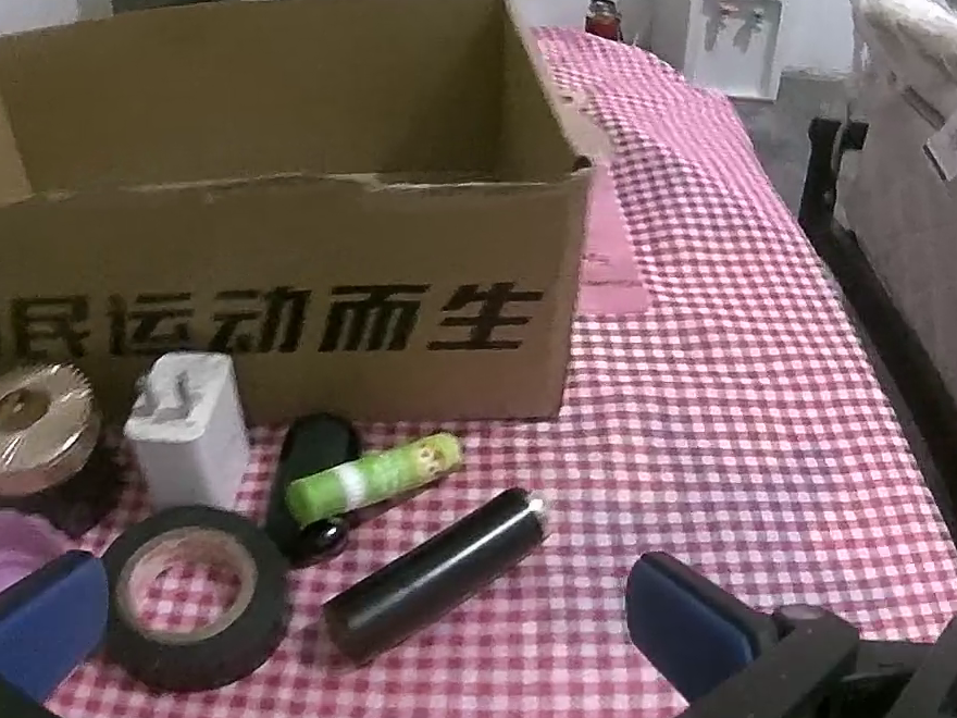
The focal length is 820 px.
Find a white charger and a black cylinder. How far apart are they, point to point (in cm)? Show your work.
White charger: at (184, 430), depth ≈ 27.5 cm
Black cylinder: at (436, 571), depth ≈ 25.9 cm
Offset across the image ≈ 9.6 cm
Depth offset = 27.5 − 25.9 = 1.6 cm
Total distance = √(offset across the image² + depth offset²) = √(9.6² + 1.6²) = 9.7 cm
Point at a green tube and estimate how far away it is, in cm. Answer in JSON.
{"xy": [376, 475], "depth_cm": 28.3}
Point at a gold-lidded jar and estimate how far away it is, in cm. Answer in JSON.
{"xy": [23, 430], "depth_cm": 28.1}
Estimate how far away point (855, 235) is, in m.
0.777
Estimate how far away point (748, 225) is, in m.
0.420
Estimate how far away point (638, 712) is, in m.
0.231
